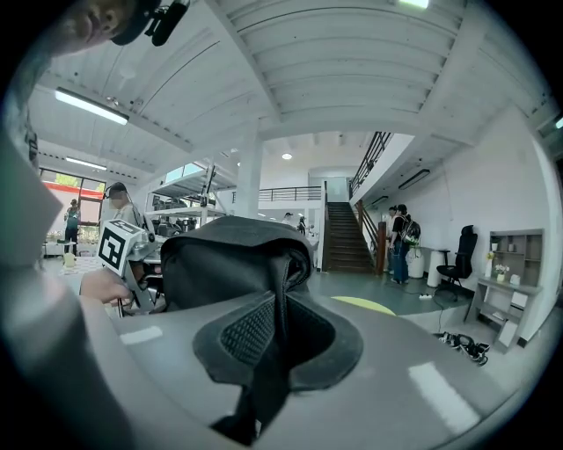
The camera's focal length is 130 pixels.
Prompt: With the point at (193, 145) as zero, what's the depth of the point at (369, 221)? Round it. Reply in plain English.
Response: 1.6m more distance.

Prompt: When you look at this photo, can you tell me which of the two, the point at (186, 144) or the point at (358, 119), is positioned farther away from the camera that took it? Reply in plain English.
Response: The point at (186, 144) is farther.

Prompt: What's the as-the-crow-flies distance from the point at (318, 163) to the point at (193, 145)? Round it. Reply in plain English.
Response: Roughly 6.7m in a straight line.

Prompt: Which sits further from the lens, the point at (384, 289) or the point at (383, 230)? Reply in plain English.
Response: The point at (383, 230) is further away.

Prompt: Kindly provide the distance between the point at (186, 144) and the point at (384, 289). Round it. Reply in plain English.
Response: Looks like 4.7m.

Prompt: Can you estimate how far the point at (383, 230) is from the point at (358, 119)? Round it. Reply in plain English.
Response: About 2.6m.

